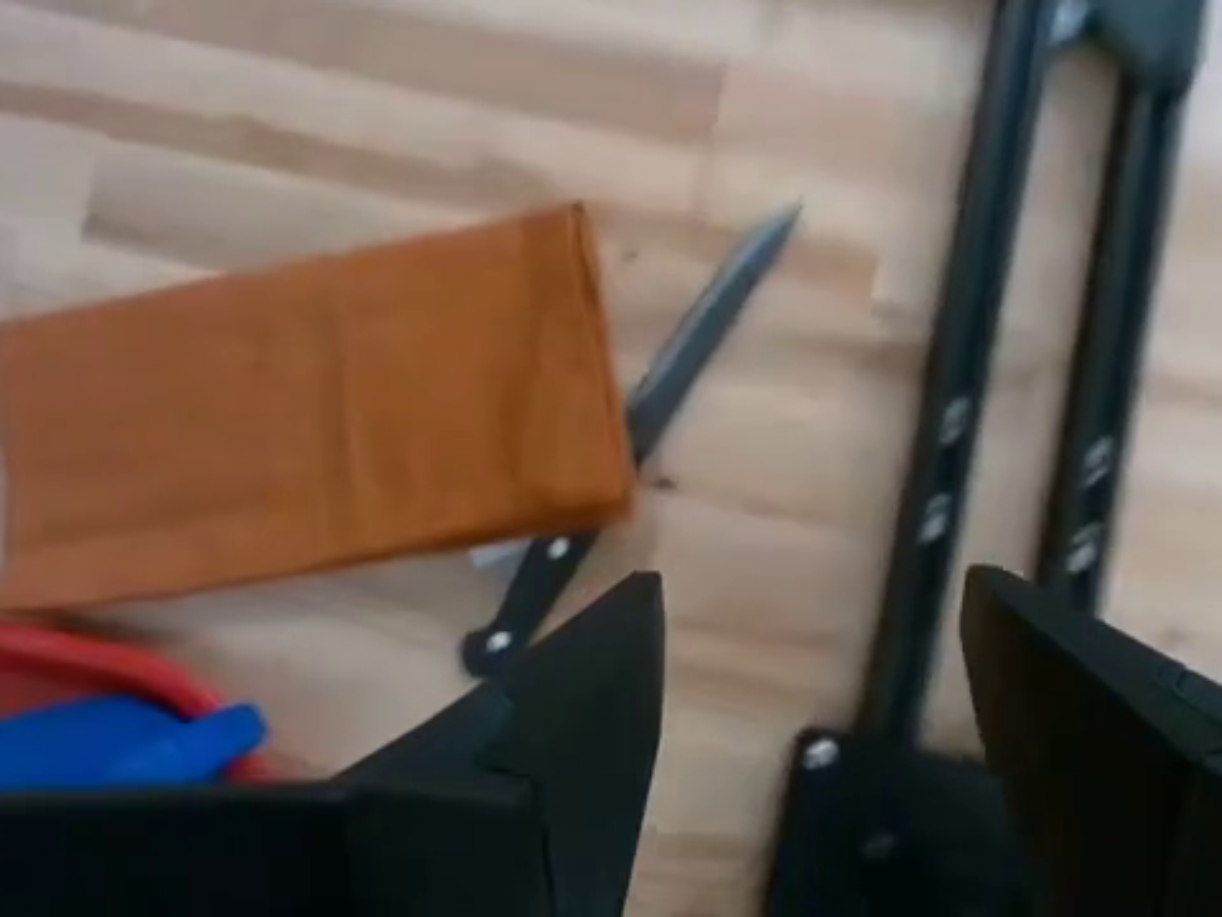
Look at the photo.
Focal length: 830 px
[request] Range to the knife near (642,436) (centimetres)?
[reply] around 31.3 centimetres
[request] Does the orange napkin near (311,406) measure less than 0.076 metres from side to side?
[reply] no
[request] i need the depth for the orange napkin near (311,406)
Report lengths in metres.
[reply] around 0.306 metres
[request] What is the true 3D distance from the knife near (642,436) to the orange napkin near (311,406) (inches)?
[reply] around 4.9 inches
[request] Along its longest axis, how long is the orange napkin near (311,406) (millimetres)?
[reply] around 234 millimetres
